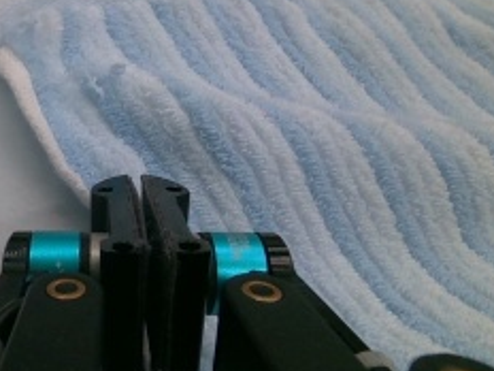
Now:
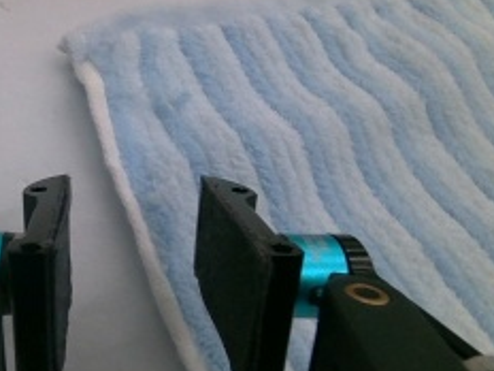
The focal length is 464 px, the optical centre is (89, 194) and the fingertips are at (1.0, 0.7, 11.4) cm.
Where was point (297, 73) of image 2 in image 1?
[237, 52]
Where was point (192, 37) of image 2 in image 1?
[119, 16]
